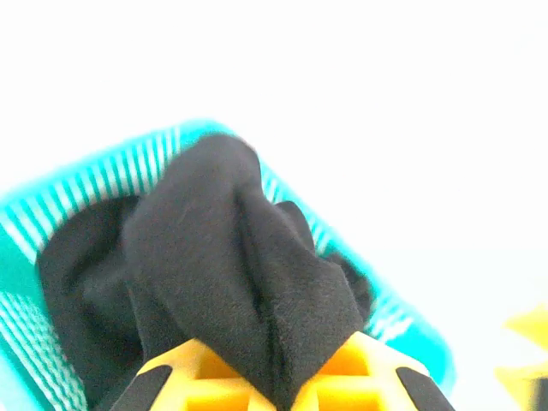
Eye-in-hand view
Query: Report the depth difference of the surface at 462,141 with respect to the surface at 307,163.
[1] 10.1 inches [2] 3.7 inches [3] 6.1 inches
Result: 3
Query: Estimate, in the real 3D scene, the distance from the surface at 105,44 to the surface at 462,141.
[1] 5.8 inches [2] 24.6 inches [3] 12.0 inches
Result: 2
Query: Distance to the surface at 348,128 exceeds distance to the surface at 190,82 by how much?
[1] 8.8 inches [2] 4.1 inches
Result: 2
